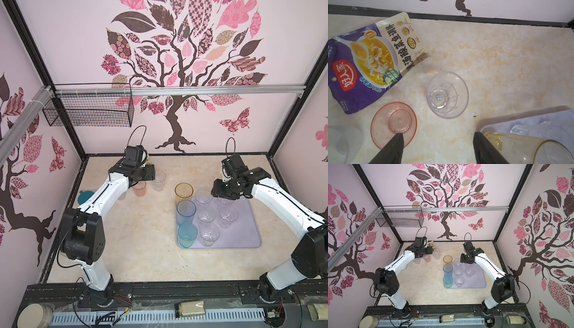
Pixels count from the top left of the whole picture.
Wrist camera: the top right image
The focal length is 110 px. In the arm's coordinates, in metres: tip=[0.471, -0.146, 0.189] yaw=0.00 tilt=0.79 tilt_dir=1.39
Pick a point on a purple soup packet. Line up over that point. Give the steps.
Purple soup packet: at (366, 62)
Going straight down, the gripper lands at: (423, 124)
Offset right in the picture ≈ -0.141 m
Offset up in the picture ≈ 0.133 m
Picture right, in the arm's axes = (cos(yaw), sin(yaw)) = (cos(0.00), sin(0.00)) = (1.000, 0.000)
Picture up, in the arm's axes = (-sin(yaw), cos(yaw)) = (0.000, 1.000)
Move = offset right × picture right + offset up × picture up = -0.141 × (1.000, 0.000) + 0.133 × (0.000, 1.000) = (-0.141, 0.133) m
New position = tip + move = (0.471, -0.146) + (-0.141, 0.133) = (0.330, -0.013) m
Length of the move = √((-0.141)² + 0.133²) = 0.194 m
Already lined up (within 0.02 m)? 0.194 ≥ 0.02, so no
